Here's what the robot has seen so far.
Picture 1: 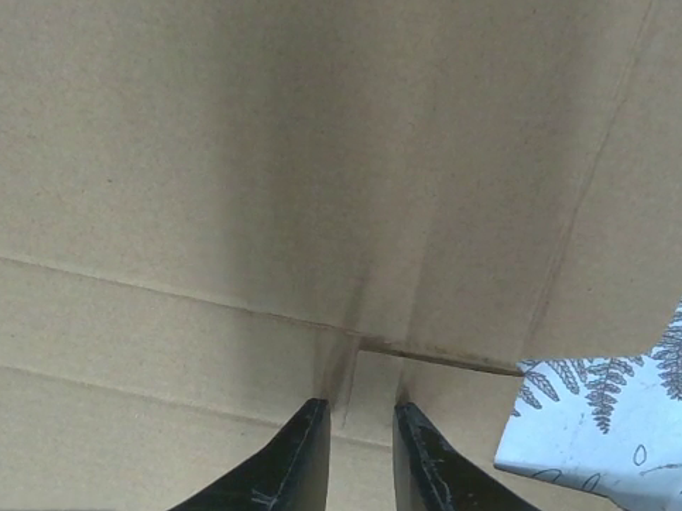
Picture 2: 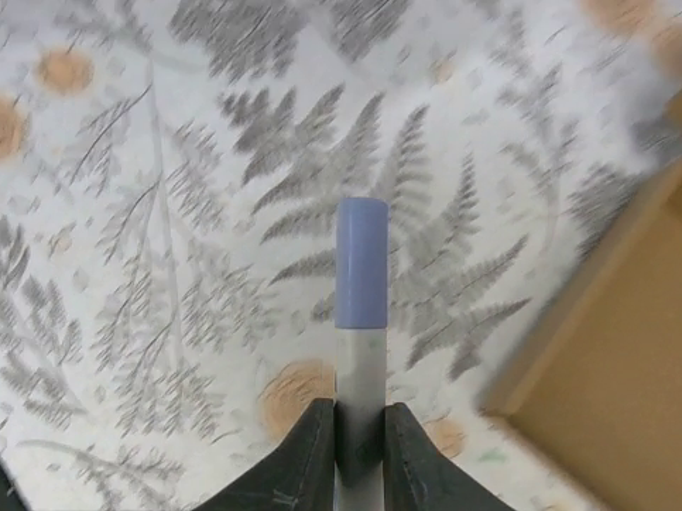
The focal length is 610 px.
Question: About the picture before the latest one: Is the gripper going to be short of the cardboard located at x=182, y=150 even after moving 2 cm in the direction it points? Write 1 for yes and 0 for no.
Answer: 1

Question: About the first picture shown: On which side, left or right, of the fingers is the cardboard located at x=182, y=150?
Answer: Relative to the end effector, the cardboard located at x=182, y=150 falls on the left.

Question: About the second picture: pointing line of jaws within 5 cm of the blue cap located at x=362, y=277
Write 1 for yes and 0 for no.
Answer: 1

